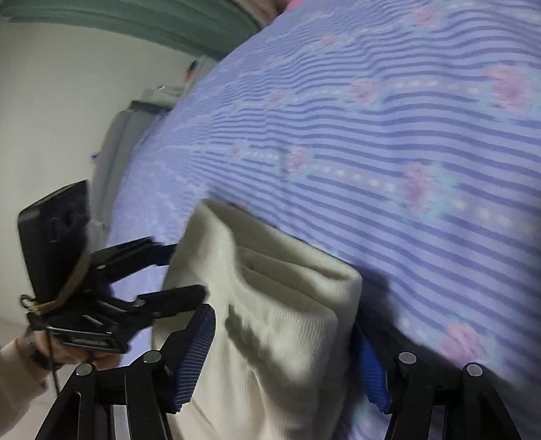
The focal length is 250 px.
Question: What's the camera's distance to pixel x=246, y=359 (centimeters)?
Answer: 10.2 cm

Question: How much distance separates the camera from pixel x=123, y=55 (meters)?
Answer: 1.405 m

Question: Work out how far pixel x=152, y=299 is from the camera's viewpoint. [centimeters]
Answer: 14.5 cm

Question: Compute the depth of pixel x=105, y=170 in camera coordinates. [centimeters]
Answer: 151.2 cm

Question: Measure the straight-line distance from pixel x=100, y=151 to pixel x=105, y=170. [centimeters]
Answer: 26.4 cm

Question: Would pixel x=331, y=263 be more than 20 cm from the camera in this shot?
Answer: no

